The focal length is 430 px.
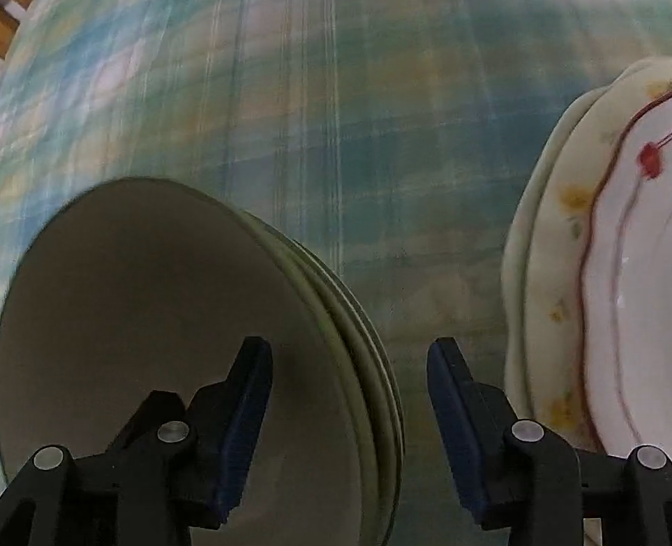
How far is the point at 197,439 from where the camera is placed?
7.7 cm

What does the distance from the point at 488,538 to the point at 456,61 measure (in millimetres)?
217

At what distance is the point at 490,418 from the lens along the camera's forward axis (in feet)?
0.271

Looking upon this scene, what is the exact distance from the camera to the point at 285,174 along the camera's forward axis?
0.658ft

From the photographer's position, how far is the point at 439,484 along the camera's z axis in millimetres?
155

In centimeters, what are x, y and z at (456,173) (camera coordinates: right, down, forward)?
(5.2, -4.2, 17.7)

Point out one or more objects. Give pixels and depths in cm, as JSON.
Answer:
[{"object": "plaid tablecloth", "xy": [351, 76], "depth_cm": 20.2}]

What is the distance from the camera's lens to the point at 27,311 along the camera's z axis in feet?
0.348

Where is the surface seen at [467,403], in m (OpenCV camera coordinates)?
(0.028, 0.029, 0.088)

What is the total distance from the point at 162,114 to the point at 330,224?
5.30 inches

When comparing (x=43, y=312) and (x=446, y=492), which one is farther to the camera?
(x=446, y=492)

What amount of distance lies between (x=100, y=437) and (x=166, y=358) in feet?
0.126

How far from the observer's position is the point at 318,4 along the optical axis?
0.718 ft

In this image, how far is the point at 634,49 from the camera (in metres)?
0.161

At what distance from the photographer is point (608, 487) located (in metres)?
0.063

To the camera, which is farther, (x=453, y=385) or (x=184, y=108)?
(x=184, y=108)

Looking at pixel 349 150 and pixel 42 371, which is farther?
pixel 349 150

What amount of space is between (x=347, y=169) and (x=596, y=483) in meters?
0.162
